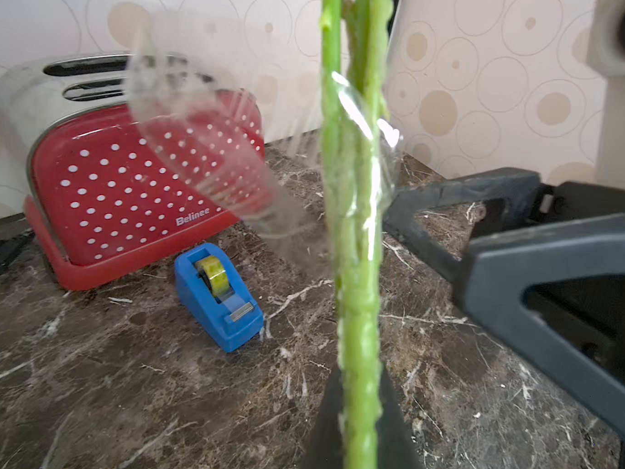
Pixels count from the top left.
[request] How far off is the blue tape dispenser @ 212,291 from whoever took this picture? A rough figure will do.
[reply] 0.35 meters
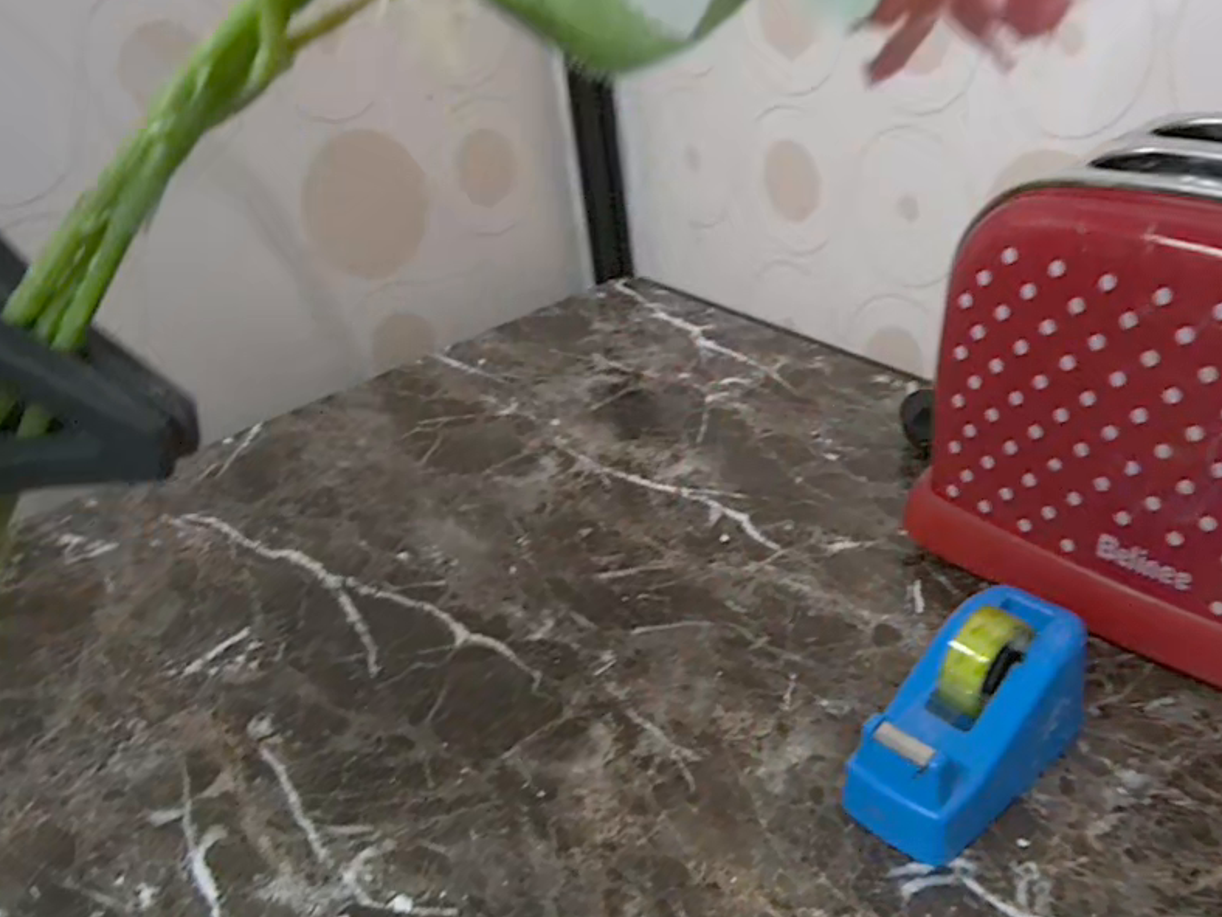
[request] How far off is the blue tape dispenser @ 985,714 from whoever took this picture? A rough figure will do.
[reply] 0.42 meters
